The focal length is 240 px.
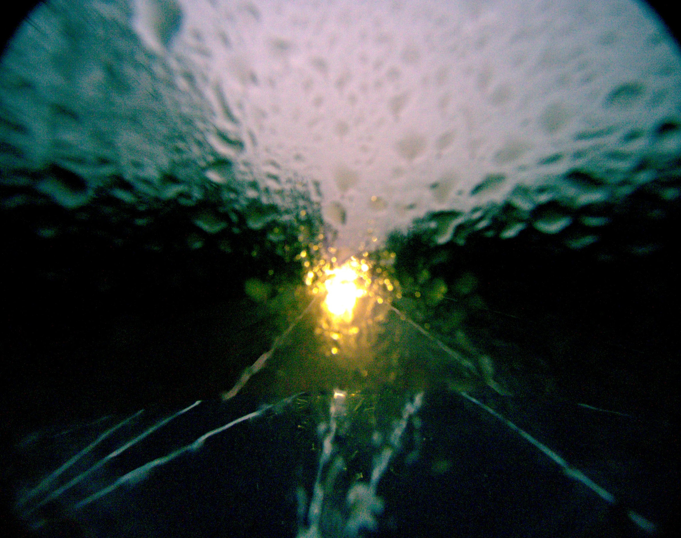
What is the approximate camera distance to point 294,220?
48028 mm

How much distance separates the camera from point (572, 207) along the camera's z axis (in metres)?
18.9

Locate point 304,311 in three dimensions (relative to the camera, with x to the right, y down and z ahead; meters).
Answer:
(-1.53, 1.64, 9.83)

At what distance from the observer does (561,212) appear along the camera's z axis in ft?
60.6

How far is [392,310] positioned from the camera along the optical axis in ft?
31.0

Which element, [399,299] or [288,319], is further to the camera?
[399,299]

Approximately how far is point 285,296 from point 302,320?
26.1ft

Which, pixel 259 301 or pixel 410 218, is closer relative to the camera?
pixel 259 301

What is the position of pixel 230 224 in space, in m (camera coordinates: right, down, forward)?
(-8.75, -3.72, 18.73)

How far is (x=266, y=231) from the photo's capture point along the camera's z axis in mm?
32581

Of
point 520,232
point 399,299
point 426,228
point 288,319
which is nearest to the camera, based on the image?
point 288,319

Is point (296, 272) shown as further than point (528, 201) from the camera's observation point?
Yes

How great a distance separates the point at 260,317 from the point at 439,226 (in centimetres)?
3577

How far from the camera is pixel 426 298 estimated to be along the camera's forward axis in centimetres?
1299

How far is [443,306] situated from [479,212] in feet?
76.7

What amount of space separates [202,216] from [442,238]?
28552 millimetres

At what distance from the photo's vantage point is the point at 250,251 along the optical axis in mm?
29408

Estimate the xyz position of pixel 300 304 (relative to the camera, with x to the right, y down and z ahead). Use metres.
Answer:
(-2.07, 1.66, 12.01)

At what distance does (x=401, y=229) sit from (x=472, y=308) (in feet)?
176

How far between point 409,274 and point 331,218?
19.4 m

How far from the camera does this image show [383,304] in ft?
36.8

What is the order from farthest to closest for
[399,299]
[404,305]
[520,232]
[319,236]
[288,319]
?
[319,236]
[520,232]
[399,299]
[404,305]
[288,319]

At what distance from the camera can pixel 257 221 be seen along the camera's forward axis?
93.7ft
